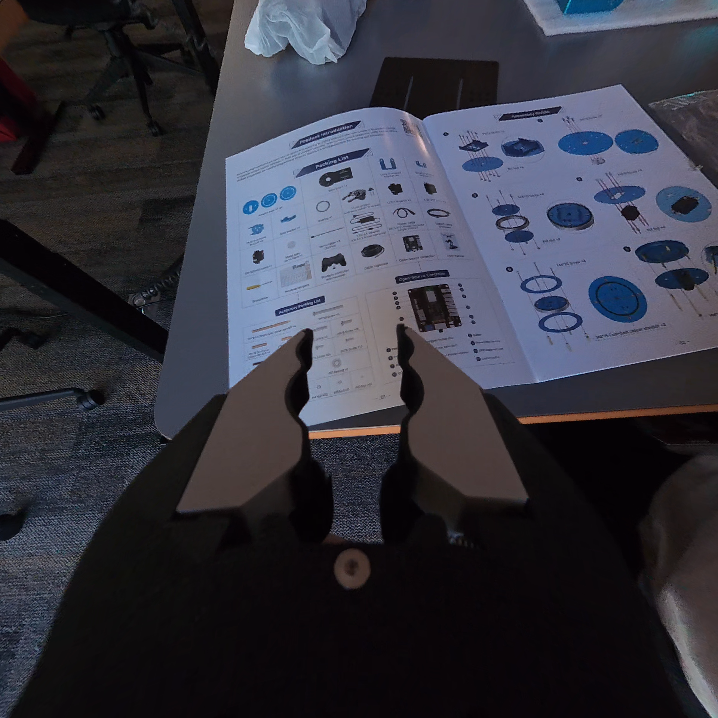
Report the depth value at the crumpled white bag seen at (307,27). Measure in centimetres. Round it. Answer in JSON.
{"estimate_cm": 32}
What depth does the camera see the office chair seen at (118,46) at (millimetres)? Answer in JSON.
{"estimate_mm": 1414}
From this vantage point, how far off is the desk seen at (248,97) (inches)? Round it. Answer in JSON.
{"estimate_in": 14}
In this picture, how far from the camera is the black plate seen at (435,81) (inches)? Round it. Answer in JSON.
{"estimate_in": 13}
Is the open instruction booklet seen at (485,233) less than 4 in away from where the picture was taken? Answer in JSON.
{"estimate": false}
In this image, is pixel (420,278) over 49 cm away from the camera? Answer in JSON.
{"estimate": false}
